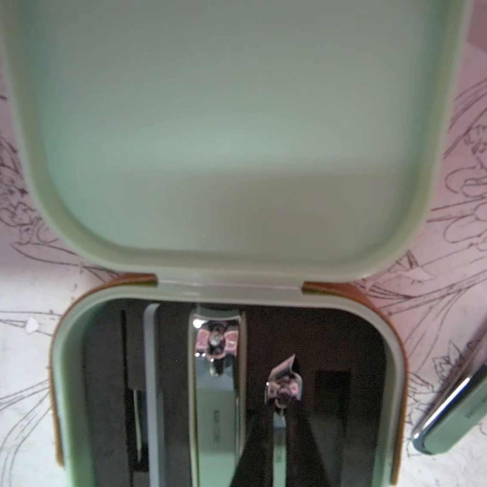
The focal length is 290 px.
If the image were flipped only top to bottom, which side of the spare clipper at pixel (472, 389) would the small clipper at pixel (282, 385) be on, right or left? left
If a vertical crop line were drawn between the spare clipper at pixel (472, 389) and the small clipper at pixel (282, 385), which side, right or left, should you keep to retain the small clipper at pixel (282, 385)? left
